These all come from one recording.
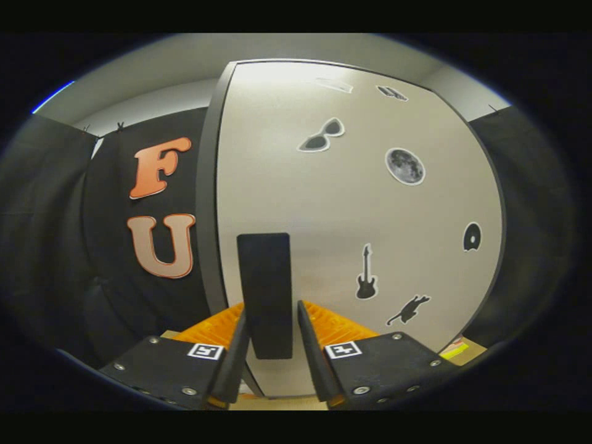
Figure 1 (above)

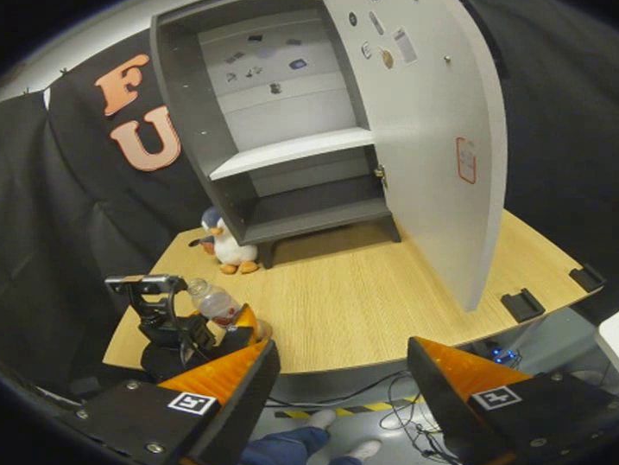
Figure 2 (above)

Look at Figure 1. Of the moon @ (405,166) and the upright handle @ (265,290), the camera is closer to the upright handle.
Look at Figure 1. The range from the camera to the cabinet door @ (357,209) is 163 millimetres.
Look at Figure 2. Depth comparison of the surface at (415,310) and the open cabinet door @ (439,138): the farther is the surface at (415,310).
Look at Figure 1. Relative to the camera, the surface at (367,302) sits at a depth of 164 millimetres.
